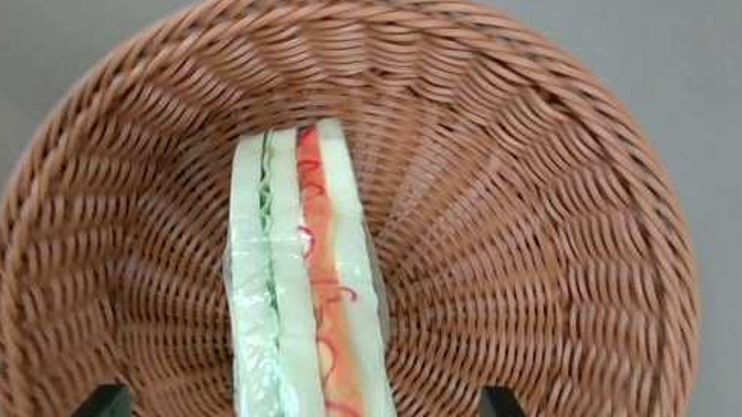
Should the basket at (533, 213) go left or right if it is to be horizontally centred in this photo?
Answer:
left
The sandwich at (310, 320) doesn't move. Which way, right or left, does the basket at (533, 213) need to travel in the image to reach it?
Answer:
left
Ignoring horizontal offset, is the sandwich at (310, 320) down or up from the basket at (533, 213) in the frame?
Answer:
down
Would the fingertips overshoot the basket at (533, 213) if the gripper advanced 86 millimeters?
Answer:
nope
